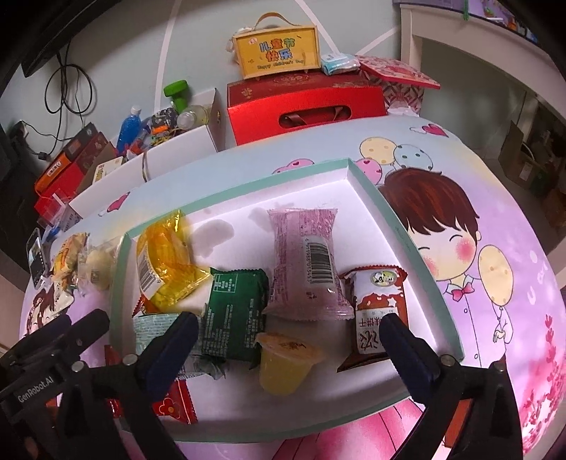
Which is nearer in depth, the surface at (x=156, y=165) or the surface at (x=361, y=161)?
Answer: The surface at (x=361, y=161)
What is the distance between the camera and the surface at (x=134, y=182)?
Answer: 350mm
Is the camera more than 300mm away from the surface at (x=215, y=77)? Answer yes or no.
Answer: Yes
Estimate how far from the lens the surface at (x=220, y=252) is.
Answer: 215mm
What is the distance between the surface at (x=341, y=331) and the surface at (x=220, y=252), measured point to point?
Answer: 138mm
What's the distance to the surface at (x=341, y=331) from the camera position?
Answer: 158mm
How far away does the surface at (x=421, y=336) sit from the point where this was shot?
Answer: 144mm
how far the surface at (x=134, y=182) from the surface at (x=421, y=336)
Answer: 513mm
